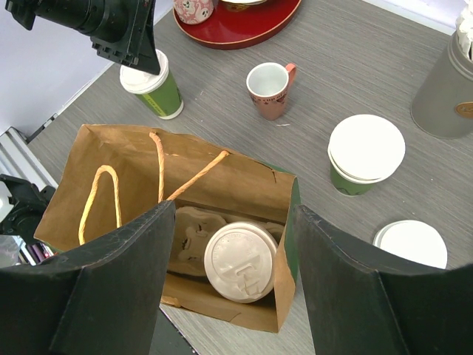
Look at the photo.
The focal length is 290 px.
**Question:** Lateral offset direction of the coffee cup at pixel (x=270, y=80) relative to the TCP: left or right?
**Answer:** Right

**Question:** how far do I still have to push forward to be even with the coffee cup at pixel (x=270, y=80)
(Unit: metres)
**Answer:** Roughly 0.367 m

